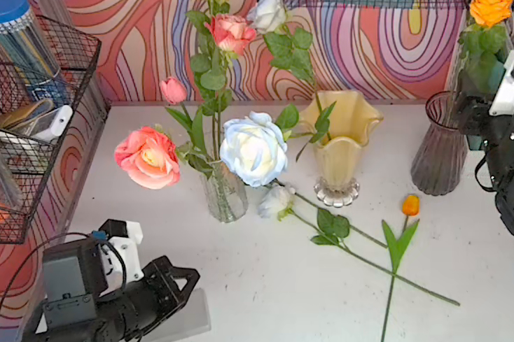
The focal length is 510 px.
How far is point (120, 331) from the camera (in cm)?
58.0
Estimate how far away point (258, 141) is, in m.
0.599
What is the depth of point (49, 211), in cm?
104.3
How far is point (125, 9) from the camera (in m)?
1.074
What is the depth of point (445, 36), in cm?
113.2
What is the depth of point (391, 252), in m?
0.973
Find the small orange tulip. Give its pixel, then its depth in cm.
(411, 204), 102.5 cm
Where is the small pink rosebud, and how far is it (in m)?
(175, 91), 0.821 m
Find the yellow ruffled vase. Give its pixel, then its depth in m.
(338, 161), 0.944 m
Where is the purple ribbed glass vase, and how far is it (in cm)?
(440, 155), 109.3 cm
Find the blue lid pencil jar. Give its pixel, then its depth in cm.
(8, 15), 70.4 cm
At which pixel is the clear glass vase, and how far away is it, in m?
(227, 196), 0.978 m
